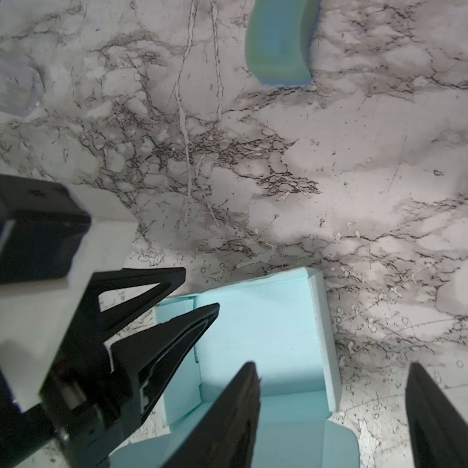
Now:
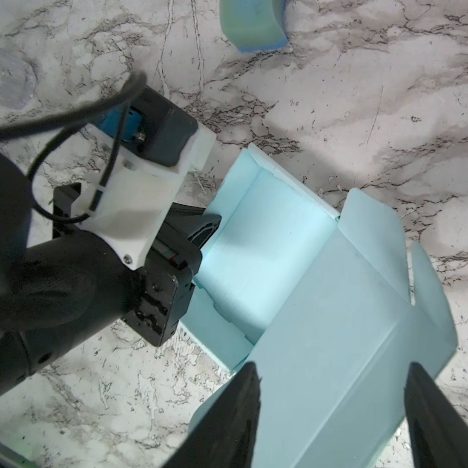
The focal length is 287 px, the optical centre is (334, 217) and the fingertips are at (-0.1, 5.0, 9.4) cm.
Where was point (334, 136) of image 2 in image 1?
[354, 181]
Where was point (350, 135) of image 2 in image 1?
[370, 182]
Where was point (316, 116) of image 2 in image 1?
[336, 158]
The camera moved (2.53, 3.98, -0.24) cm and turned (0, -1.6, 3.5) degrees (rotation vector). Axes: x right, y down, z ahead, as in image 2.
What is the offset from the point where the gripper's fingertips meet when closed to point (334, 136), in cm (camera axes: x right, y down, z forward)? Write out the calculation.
Match in image 1: (354, 181)
Lens distortion: small, but non-square pixels can throw off triangulation
Depth by eye: about 27.8 cm
Right of the camera: about 0.0 cm
Down from the camera: about -7.3 cm
Offset = (right, down, depth) - fingertips = (0.0, -7.3, 27.8) - (-0.1, 5.0, 9.4) = (0.1, -12.3, 18.4) cm
Between the fingers? no
